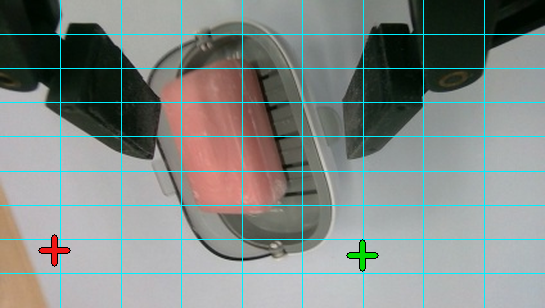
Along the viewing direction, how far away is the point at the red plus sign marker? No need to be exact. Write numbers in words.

twenty-three centimetres

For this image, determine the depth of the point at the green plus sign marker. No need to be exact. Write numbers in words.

twenty centimetres

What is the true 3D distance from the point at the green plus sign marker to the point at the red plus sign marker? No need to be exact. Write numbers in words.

twenty-five centimetres

